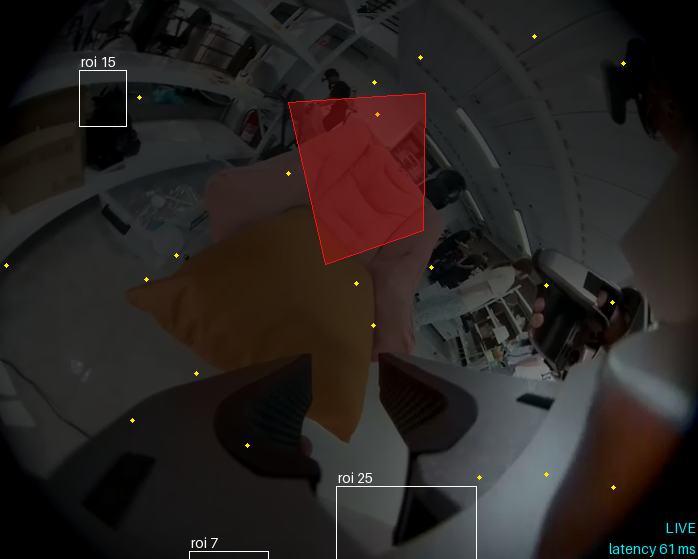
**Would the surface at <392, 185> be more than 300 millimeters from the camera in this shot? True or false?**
true

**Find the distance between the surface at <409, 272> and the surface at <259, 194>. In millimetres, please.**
541

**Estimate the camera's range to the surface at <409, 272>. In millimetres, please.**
597

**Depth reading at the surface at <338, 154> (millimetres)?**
535

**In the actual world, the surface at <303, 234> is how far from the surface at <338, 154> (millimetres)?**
416

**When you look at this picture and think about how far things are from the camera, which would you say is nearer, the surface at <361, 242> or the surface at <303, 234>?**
surface at <303, 234>

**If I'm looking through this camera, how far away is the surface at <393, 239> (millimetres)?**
711

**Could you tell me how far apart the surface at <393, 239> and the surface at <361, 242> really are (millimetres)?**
145

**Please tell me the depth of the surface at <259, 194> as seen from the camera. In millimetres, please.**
324

